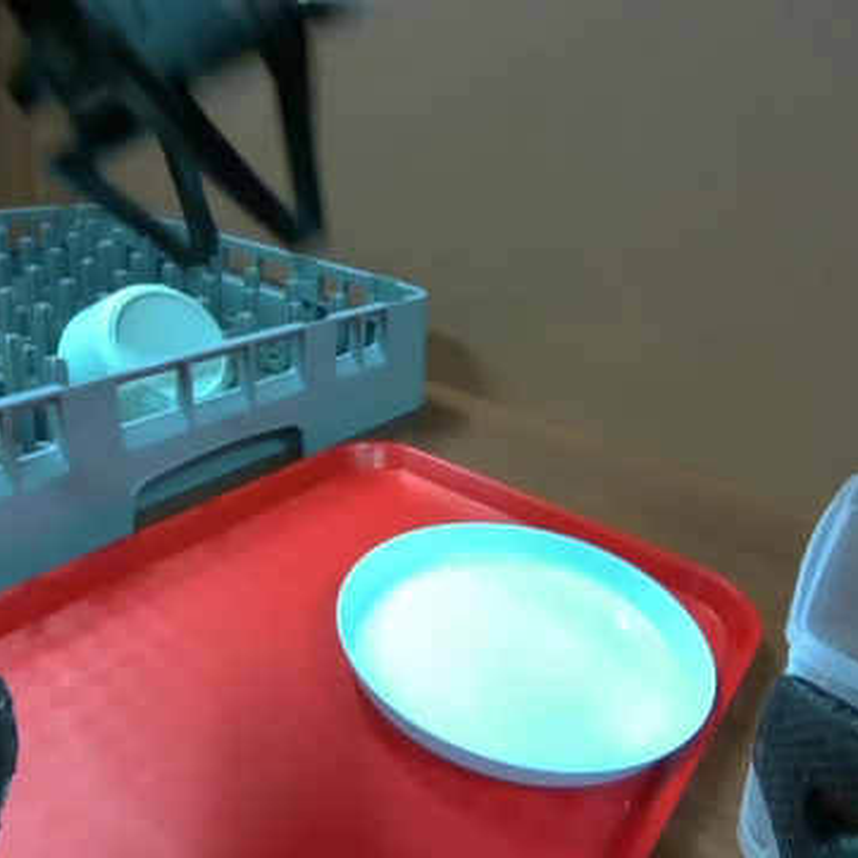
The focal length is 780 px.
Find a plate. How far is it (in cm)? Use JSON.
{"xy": [527, 654], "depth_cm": 38.9}
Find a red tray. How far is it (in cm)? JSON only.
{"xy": [210, 747], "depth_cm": 32.2}
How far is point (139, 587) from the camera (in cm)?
41.2
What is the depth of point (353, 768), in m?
0.318
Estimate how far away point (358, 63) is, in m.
0.703
